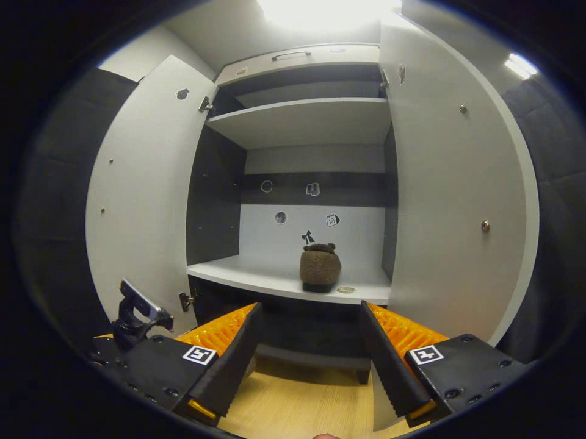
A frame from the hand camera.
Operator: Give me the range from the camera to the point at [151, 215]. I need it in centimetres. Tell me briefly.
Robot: From where the picture was taken, the point at [151, 215] is about 35.0 centimetres away.
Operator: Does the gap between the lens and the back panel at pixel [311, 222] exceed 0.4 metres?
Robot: yep
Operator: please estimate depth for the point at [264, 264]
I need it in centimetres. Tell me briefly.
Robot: The range from the camera to the point at [264, 264] is 57.9 centimetres.
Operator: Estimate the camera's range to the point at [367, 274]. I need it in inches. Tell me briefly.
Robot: Looking through the camera, the point at [367, 274] is about 18.9 inches away.
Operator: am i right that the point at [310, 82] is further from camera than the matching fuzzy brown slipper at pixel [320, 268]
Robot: yep
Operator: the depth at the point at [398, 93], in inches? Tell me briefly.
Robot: From where the picture was taken, the point at [398, 93] is about 9.4 inches away.
